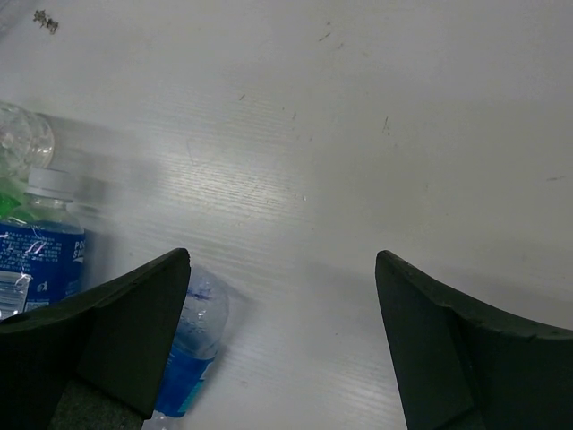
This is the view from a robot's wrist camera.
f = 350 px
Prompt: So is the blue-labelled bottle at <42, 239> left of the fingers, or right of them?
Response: left

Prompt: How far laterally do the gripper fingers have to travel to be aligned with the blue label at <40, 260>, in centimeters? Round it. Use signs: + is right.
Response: -18

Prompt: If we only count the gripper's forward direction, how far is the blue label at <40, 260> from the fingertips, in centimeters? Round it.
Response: 5

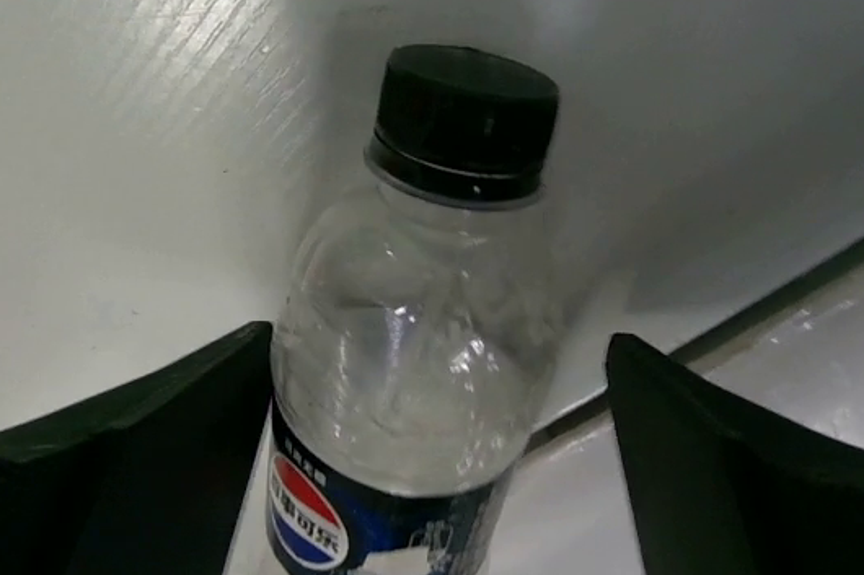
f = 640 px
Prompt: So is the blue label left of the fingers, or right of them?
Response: left

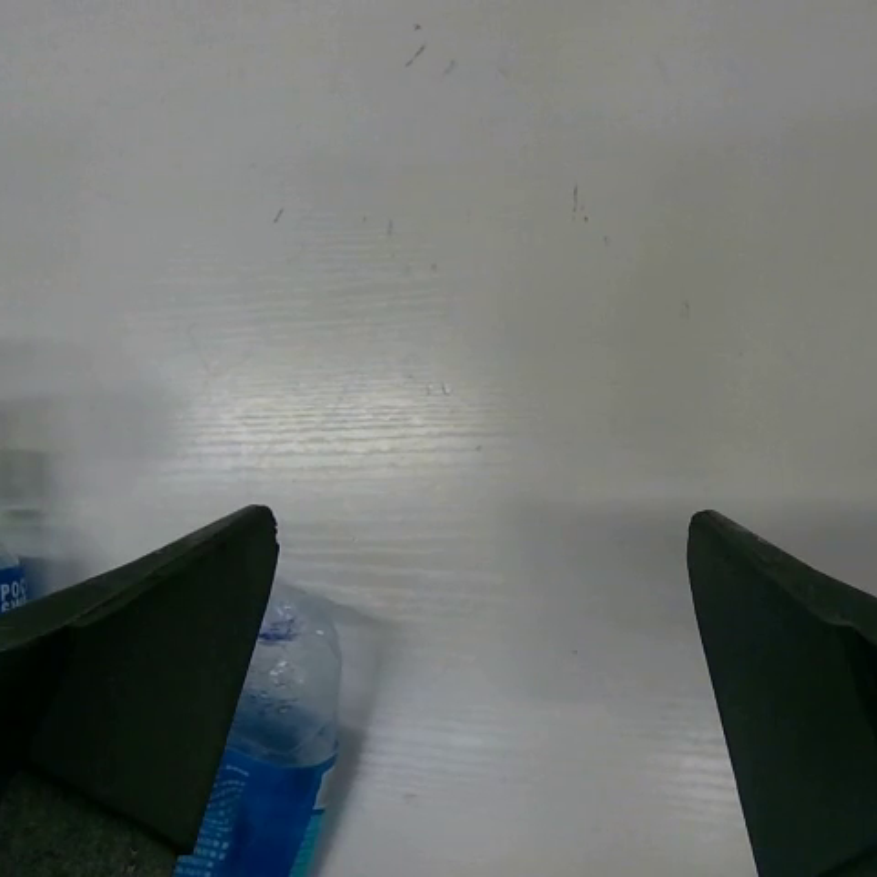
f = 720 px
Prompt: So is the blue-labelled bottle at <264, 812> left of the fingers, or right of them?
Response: left

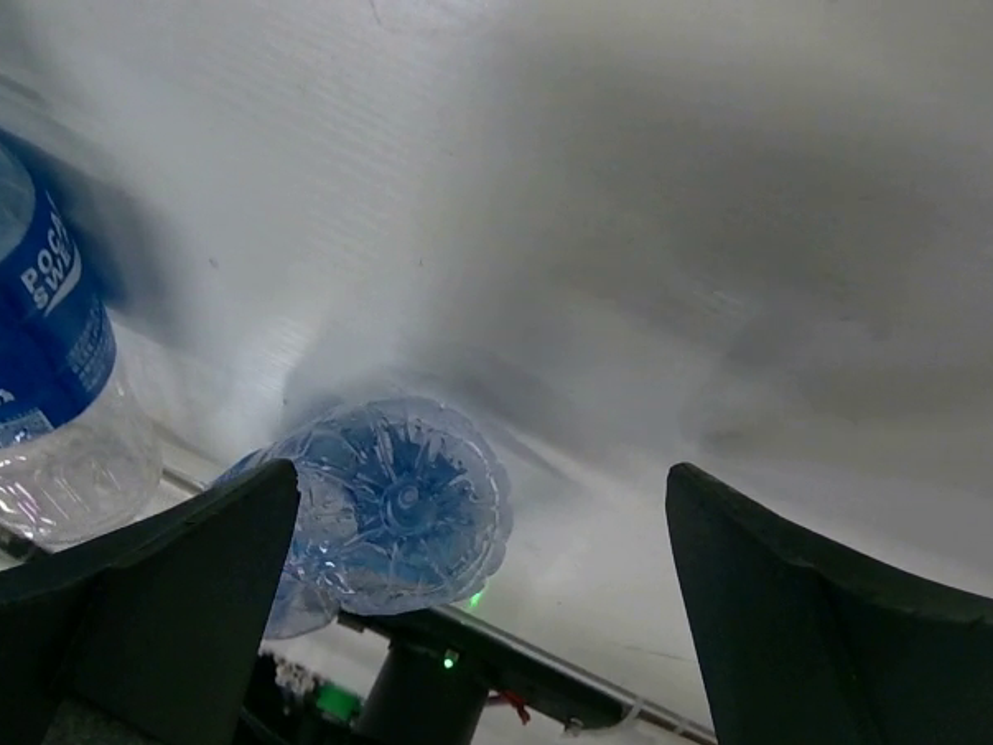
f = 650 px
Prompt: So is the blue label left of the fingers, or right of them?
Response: left

